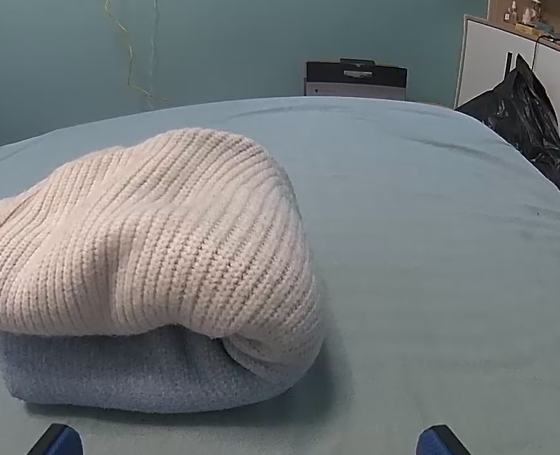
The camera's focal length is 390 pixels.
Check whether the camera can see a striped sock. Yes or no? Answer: no
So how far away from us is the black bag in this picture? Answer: 1032 mm
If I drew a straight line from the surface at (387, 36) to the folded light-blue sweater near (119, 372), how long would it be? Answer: 1753 mm
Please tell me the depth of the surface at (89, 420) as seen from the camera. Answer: 216 mm
